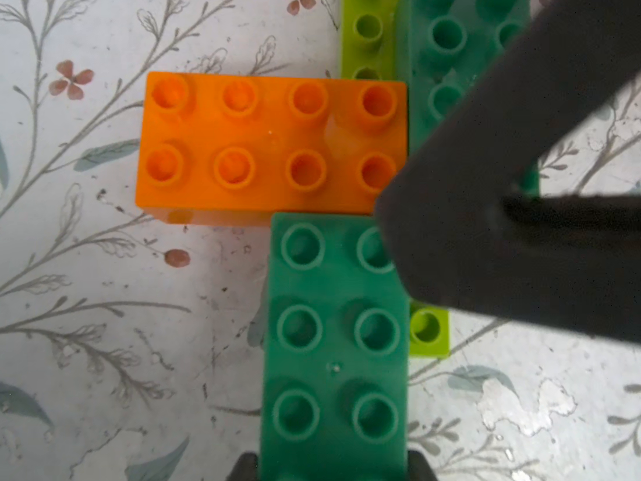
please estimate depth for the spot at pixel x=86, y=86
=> 132 millimeters
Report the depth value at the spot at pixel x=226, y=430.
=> 114 millimeters
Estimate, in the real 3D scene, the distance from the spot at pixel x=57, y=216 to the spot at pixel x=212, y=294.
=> 53 millimeters
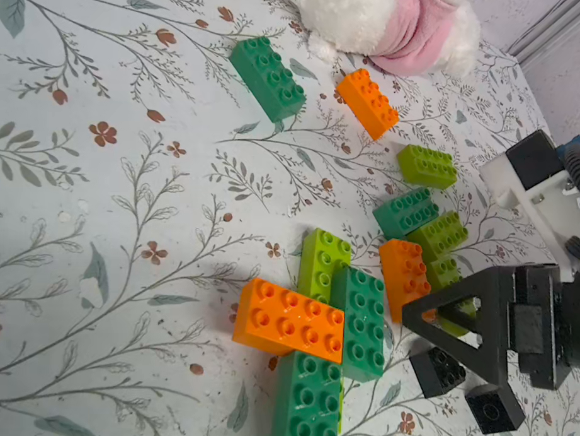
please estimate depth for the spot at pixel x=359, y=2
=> 385 millimeters
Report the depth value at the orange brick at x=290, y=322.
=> 239 millimeters
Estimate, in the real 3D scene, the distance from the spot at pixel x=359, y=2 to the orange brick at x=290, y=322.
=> 283 millimeters
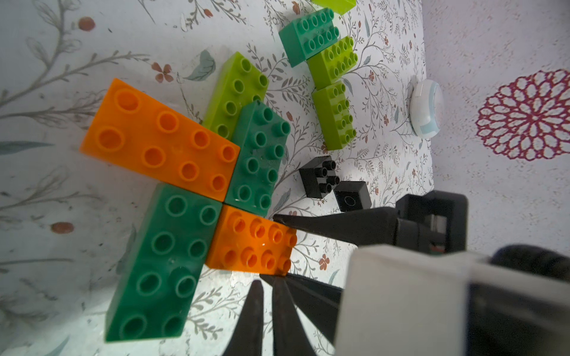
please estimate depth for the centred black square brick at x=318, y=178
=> 187 millimeters
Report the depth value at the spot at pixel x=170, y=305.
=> 93 millimeters
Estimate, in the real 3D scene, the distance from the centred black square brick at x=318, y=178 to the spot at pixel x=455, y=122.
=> 555 millimeters
